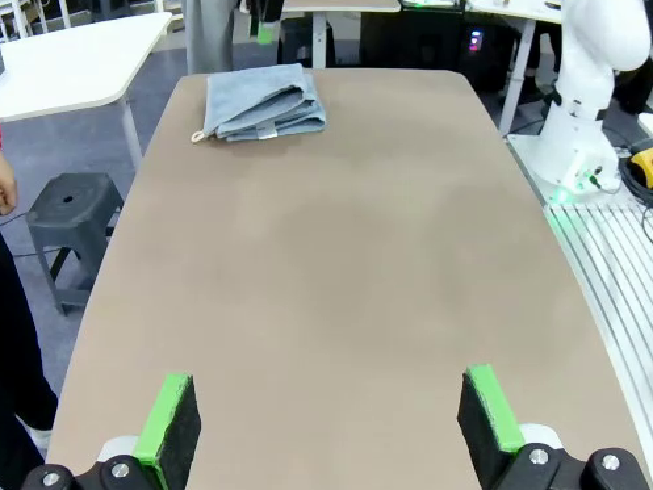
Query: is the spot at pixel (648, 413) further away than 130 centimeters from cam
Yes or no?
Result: No
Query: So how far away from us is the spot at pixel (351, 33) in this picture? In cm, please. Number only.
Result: 316.0
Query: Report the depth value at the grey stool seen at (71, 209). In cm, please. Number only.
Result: 132.7
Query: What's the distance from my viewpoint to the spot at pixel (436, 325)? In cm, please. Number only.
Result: 50.4
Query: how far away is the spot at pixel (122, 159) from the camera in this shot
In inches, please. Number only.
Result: 88.5
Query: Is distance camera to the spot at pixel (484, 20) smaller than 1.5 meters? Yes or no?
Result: No
